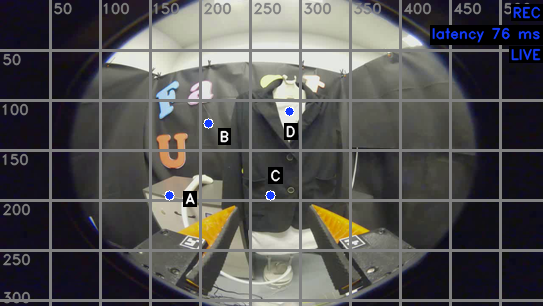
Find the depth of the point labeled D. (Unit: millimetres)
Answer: 475 millimetres
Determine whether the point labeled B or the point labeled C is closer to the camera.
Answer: The point labeled C
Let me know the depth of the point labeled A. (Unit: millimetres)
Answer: 439 millimetres
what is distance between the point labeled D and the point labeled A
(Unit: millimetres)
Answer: 647 millimetres
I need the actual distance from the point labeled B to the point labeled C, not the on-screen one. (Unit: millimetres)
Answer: 743 millimetres
